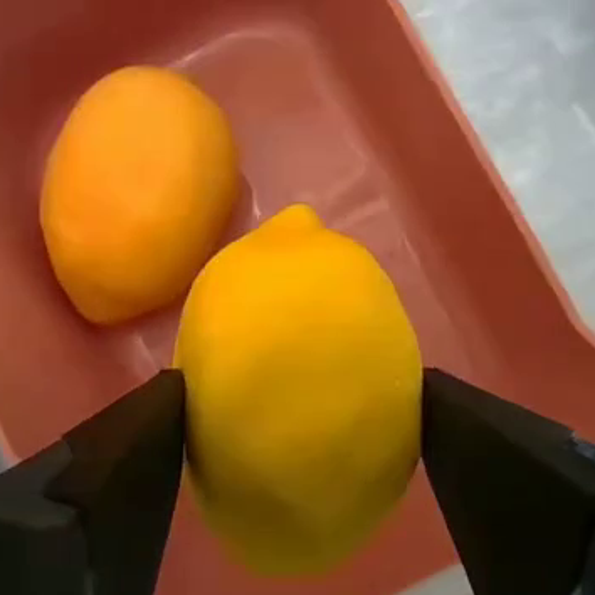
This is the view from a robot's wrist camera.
Which side of the photo, top or bottom, should a crop start from so that the lemon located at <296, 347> disappears before the smooth yellow-orange rounded fruit located at <142, 162>? -> bottom
If the arms must not cross, with one working from the image's left and the other from its right, which object goes to the right arm, the lemon or the smooth yellow-orange rounded fruit located at <142, 162>? -> the lemon
If the robot clears objects from right to left in the image, which does it pick first, the lemon or the smooth yellow-orange rounded fruit located at <142, 162>? -> the lemon
Suppose we store range-from-camera for the smooth yellow-orange rounded fruit located at <142, 162> and the lemon. Which gets the maximum of the two ranges, the lemon or the smooth yellow-orange rounded fruit located at <142, 162>? -> the smooth yellow-orange rounded fruit
